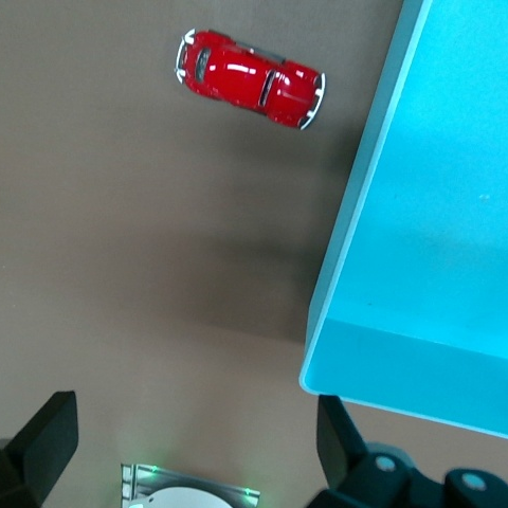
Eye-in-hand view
the car lateral position vs fingertips (cm; positive means right) = 0.6
forward gap from the jaw tips along the approach axis to the car (cm) = 15.8
the car vertical offset from gripper line, gripper frame (cm; count down as positive) = -18.1
